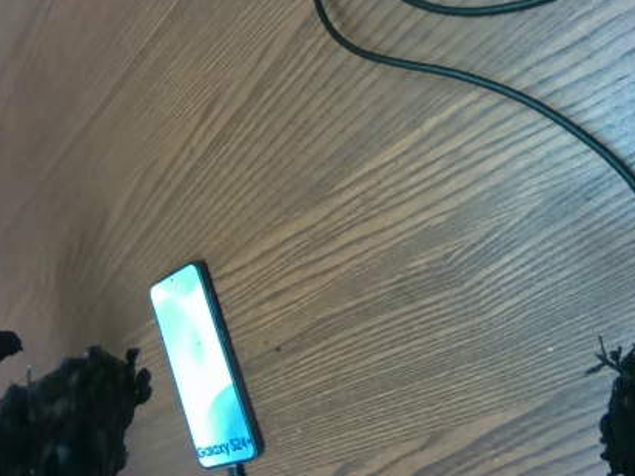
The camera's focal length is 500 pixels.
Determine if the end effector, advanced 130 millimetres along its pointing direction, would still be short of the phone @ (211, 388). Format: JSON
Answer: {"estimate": true}
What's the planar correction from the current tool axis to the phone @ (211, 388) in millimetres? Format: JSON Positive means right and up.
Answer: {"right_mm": -132, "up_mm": -232}
